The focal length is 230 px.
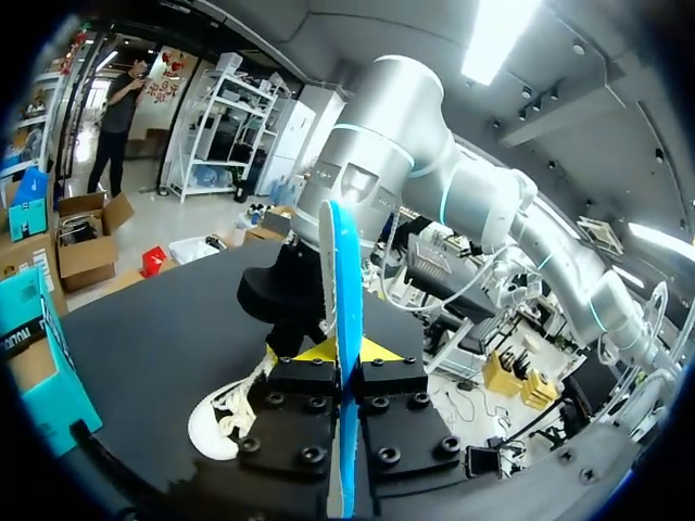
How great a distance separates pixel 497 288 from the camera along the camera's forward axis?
5.753 feet

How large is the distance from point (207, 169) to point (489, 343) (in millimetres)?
4115

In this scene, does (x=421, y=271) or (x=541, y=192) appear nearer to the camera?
(x=421, y=271)

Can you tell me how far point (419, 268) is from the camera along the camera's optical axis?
1.373 m

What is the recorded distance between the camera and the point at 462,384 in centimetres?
158.5

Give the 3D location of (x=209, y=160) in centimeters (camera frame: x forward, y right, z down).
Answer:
(245.0, -187.1, -125.9)

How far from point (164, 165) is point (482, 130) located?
17.977 feet

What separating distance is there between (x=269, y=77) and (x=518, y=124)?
425.9cm

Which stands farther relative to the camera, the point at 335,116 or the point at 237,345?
the point at 335,116

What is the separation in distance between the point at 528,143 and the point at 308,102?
4.675 m

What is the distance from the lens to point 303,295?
236 mm

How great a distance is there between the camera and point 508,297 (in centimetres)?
159.0

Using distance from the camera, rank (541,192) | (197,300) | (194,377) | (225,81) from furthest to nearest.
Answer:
(541,192) > (225,81) > (197,300) > (194,377)

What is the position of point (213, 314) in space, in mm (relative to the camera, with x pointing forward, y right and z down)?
(424, -296, 129)

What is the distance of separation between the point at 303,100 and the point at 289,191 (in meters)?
2.381

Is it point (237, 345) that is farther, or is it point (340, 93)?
point (340, 93)

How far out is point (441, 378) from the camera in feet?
5.407

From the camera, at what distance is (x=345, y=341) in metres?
0.091

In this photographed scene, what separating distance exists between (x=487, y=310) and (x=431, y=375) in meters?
0.776

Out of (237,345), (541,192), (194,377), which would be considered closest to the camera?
(194,377)

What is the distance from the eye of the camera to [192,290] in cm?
44.7

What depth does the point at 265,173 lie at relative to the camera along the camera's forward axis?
3766mm

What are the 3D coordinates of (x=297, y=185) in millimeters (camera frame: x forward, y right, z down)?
(3665, -886, -1170)
